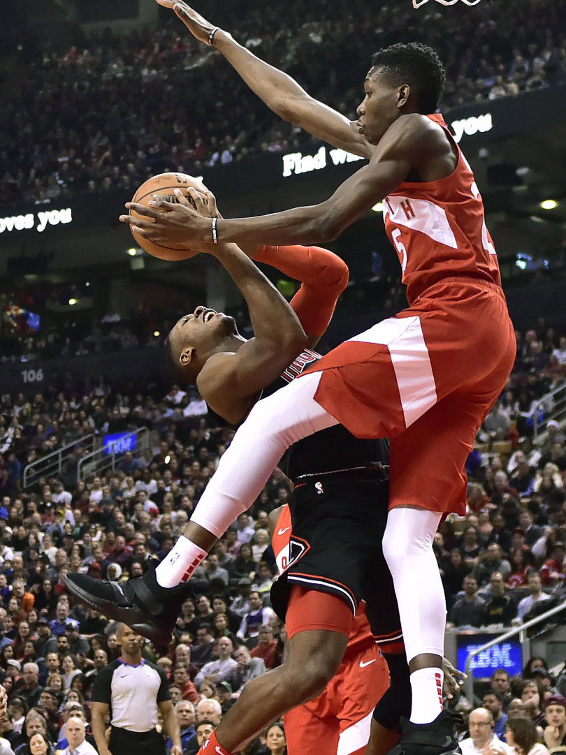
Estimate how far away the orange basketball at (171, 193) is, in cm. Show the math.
Opposite edges: (170, 172), (170, 261)
Real span ≈ 32.6 cm
Span in the image = 261 − 172 = 89 px
Focal length ≈ 1260 px
Depth = focal length × real span ÷ span in the image = 1260 × 32.6 ÷ 89 = 461.5 cm
